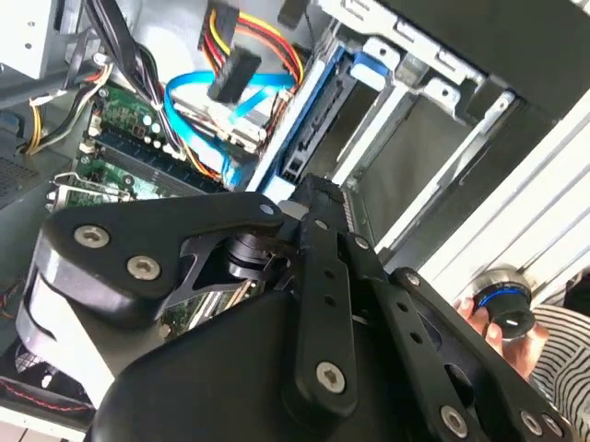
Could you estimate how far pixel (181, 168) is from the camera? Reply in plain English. Approximately 335 millimeters.
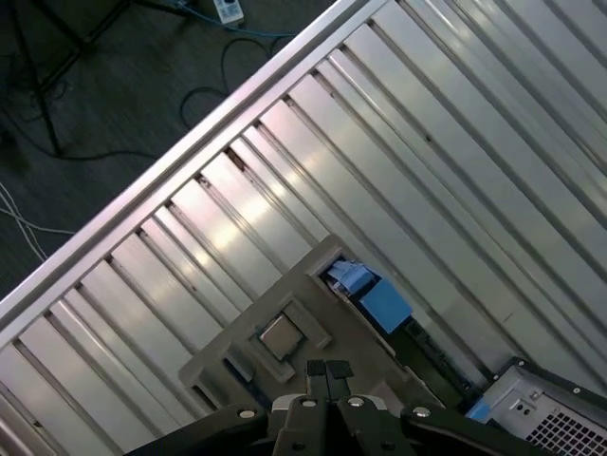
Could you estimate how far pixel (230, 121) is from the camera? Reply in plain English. Approximately 388 millimeters.
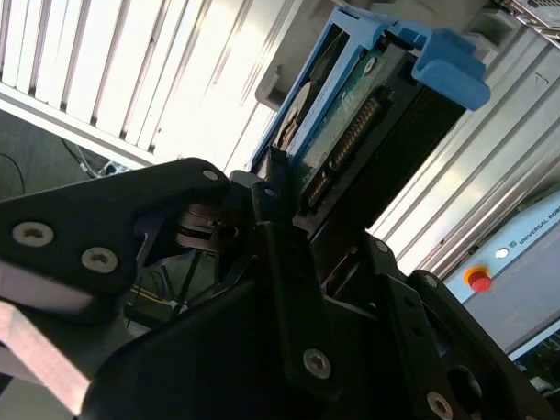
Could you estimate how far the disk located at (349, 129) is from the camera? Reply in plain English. Approximately 113 millimeters.
